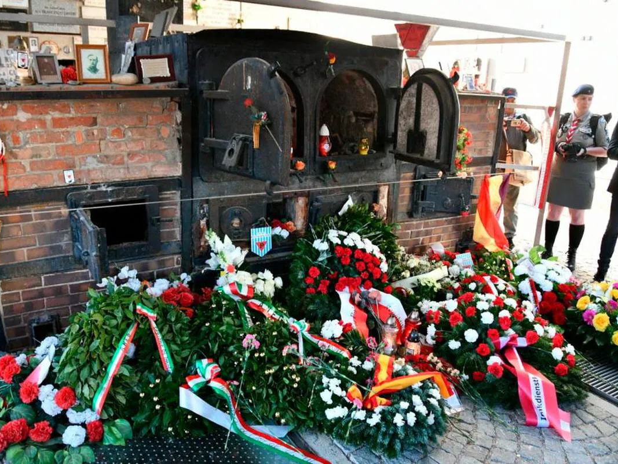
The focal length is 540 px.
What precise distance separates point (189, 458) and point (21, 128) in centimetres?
203

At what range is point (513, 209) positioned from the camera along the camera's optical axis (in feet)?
19.8

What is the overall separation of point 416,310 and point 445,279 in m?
0.68

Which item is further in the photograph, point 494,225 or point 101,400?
point 494,225

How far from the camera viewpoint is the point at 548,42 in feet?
16.2

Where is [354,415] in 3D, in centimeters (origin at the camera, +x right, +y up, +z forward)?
(23, -93, 274)

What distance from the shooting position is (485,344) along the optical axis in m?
3.30

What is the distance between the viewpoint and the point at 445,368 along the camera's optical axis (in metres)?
3.38

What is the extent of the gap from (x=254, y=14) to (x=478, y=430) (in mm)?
9010

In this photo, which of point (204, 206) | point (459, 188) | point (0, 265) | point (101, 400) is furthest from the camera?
point (459, 188)

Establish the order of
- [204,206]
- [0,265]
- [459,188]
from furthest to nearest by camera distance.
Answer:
[459,188] > [204,206] > [0,265]

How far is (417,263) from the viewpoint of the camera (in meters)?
4.53

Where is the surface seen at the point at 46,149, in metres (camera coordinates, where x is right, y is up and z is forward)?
(-1.53, 0.48, 3.16)

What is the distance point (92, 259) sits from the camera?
121 inches

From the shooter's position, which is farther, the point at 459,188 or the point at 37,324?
the point at 459,188

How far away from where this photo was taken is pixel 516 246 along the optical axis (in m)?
6.26

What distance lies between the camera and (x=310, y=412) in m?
2.86

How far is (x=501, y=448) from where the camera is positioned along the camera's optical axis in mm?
2819

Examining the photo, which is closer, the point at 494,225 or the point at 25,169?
the point at 25,169

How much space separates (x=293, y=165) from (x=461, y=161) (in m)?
1.71

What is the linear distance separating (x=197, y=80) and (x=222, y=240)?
1119mm

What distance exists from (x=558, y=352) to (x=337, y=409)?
1520 millimetres

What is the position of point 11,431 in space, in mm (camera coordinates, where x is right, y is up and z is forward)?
(-1387, -930, 2530)
